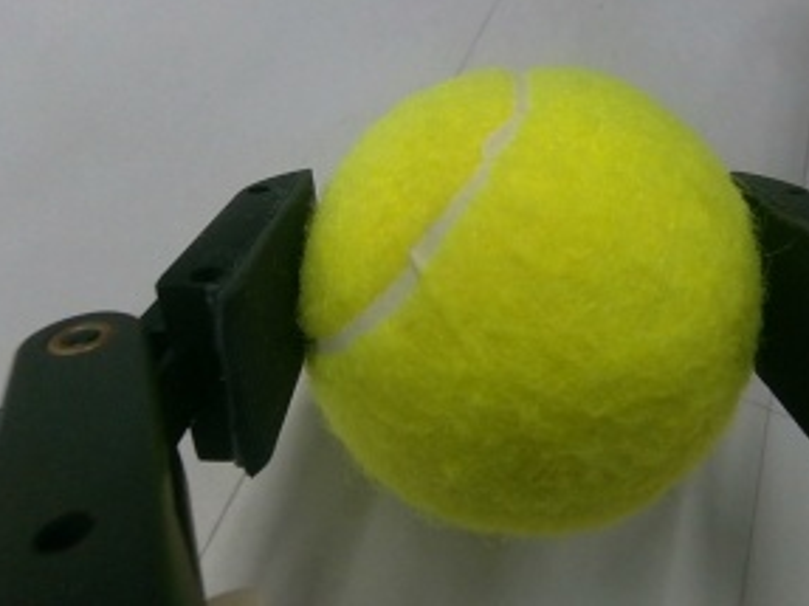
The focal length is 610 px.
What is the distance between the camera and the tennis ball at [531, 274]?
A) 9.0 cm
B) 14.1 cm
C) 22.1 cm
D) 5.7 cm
D
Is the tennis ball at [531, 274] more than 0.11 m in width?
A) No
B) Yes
A
